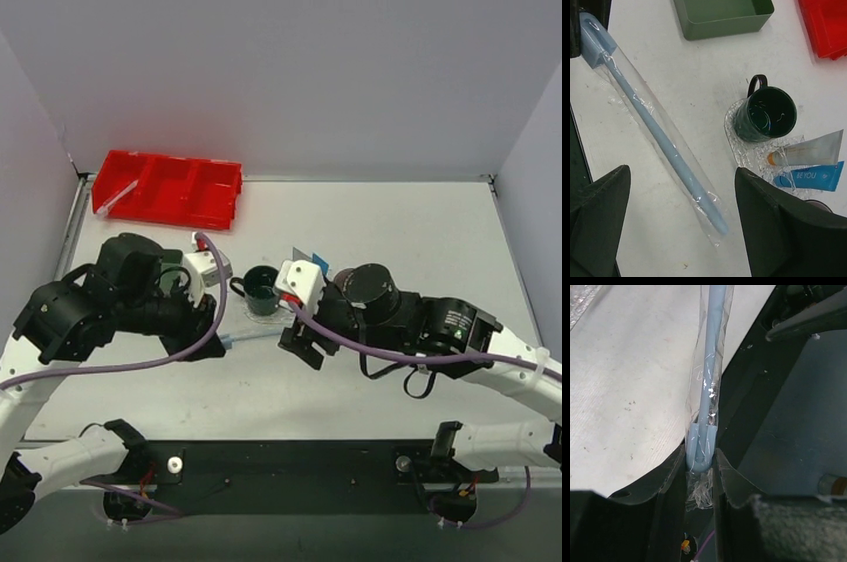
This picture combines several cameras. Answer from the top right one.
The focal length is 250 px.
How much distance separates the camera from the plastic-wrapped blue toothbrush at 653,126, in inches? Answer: The depth is 6.2 in.
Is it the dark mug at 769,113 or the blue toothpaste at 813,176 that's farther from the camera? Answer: The farther one is the dark mug.
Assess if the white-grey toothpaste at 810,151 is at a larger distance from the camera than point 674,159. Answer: Yes.
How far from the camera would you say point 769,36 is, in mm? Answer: 562 mm from the camera.
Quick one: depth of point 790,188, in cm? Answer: I'd estimate 47.3 cm.
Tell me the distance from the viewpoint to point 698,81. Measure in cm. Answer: I'd estimate 49.7 cm.
